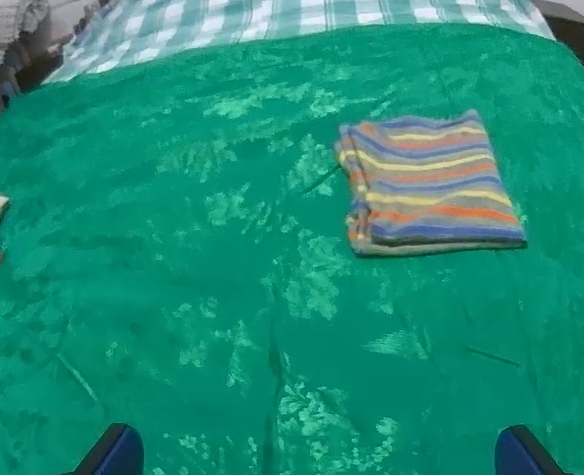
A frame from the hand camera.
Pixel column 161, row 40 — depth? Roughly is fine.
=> 130 centimetres or so.
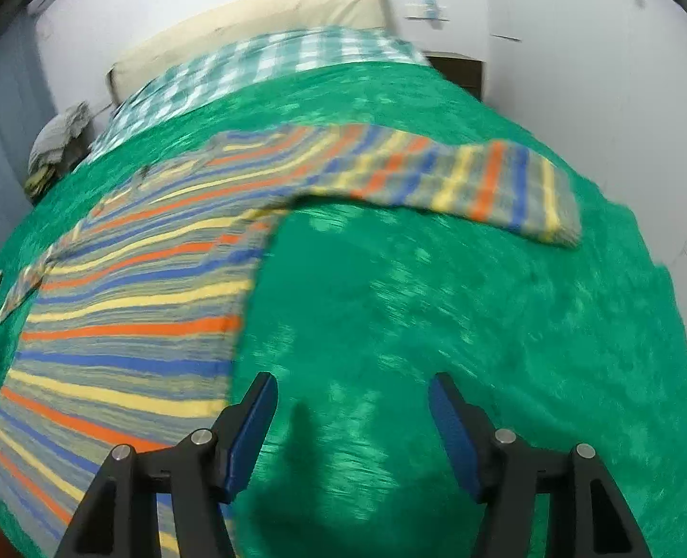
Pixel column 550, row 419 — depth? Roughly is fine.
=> 10 centimetres or so.
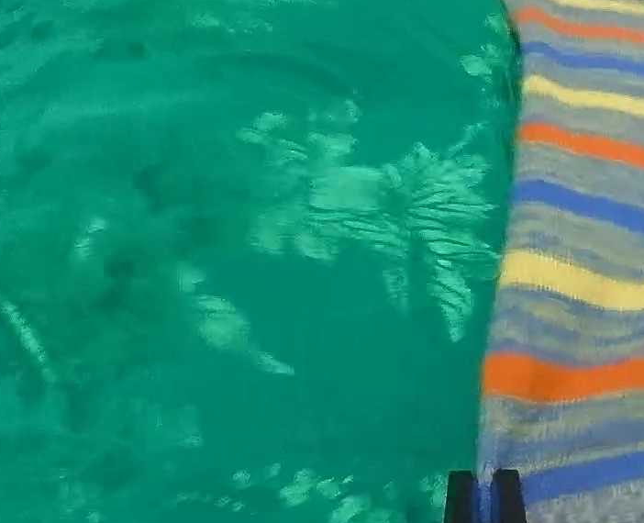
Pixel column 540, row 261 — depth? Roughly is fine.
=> 16 centimetres or so.
